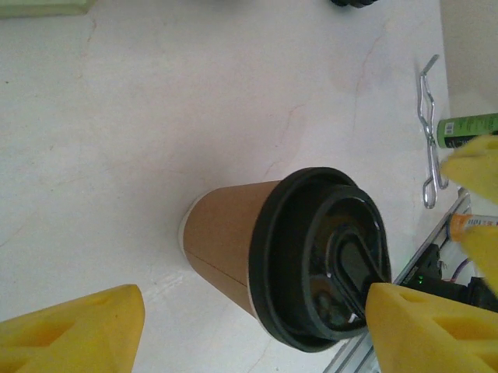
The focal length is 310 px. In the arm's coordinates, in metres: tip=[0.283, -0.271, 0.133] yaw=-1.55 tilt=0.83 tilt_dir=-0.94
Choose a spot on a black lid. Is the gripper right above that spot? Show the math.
Black lid: pixel (319, 252)
Going straight down, the gripper lands at: (124, 244)
Gap right in the image: about 0.045 m
Gap up in the image: about 0.006 m, ignoring height (the point only appears below the landing spot because of the viewpoint)
Image right, in the arm's axes = (cos(yaw), sin(yaw)) = (cos(-1.55), sin(-1.55)) = (0.021, -1.000)
Image up, in the arm's axes = (-sin(yaw), cos(yaw)) = (1.000, 0.021)
Move = gap right * image right + gap up * image up = 0.045 * (0.021, -1.000) + 0.006 * (1.000, 0.021) = (0.007, -0.045) m
Target = tip + move = (0.283, -0.271) + (0.007, -0.045) = (0.290, -0.316) m
Length of the move = sqrt(0.007^2 + (-0.045)^2) = 0.046 m
Lined up (within 0.02 m)? 0.046 >= 0.02, so no
